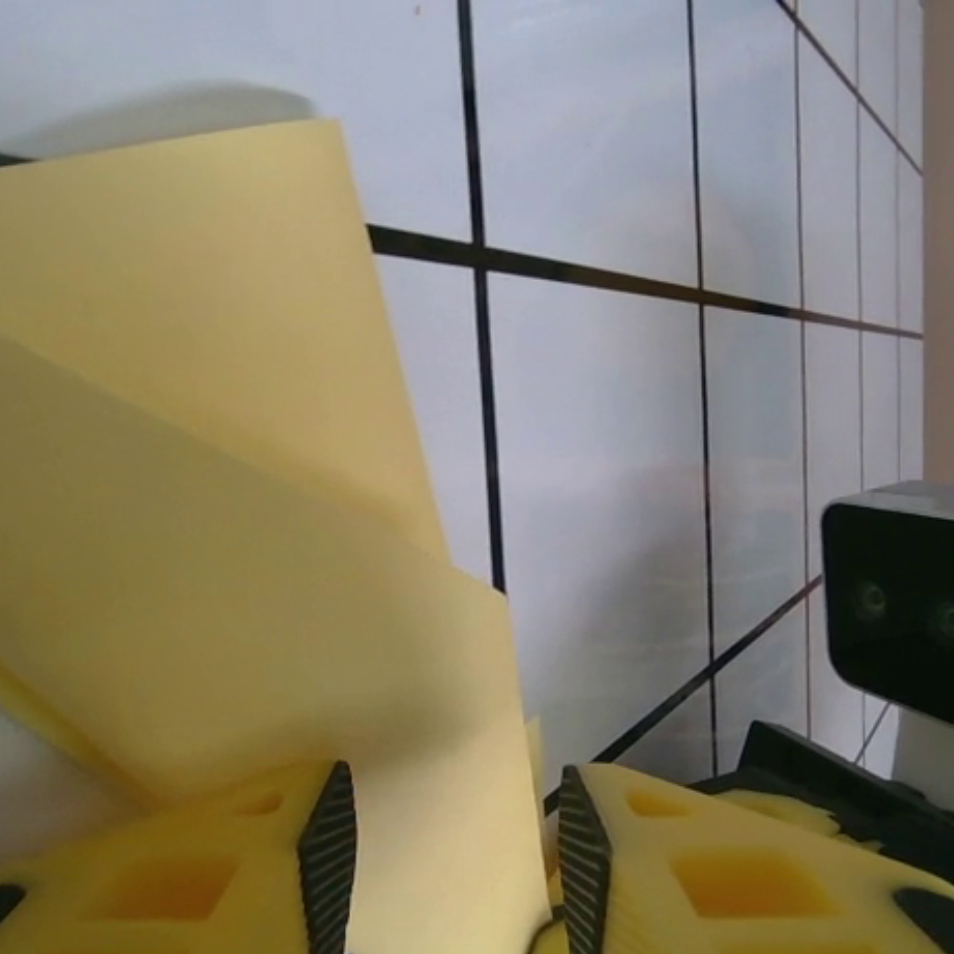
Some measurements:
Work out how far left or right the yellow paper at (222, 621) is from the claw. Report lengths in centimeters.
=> Left 2.7 cm
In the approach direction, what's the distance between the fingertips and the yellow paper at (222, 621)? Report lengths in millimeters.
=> 8 mm
